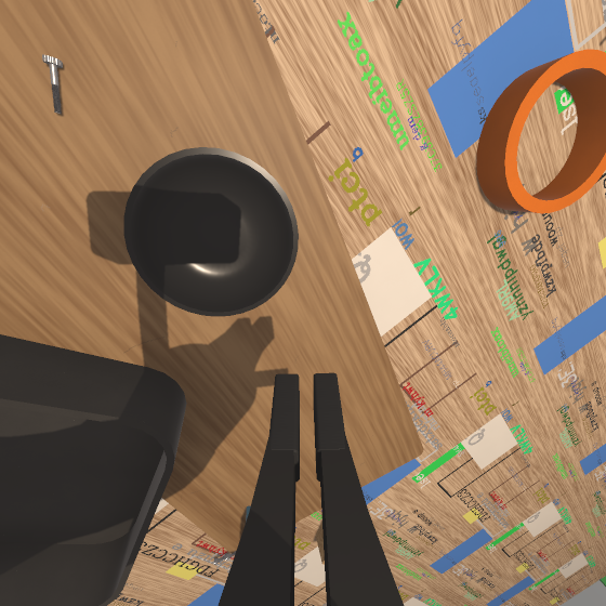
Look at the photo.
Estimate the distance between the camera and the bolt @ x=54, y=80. The bolt @ x=54, y=80 sits about 136 millimetres away.
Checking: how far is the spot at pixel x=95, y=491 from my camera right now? Somewhere near 235 millimetres.
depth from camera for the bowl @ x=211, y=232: Close to 178 millimetres.
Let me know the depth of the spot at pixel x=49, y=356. Its depth is about 178 millimetres.
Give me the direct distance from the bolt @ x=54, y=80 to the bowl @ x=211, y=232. Straight line: 97 millimetres.
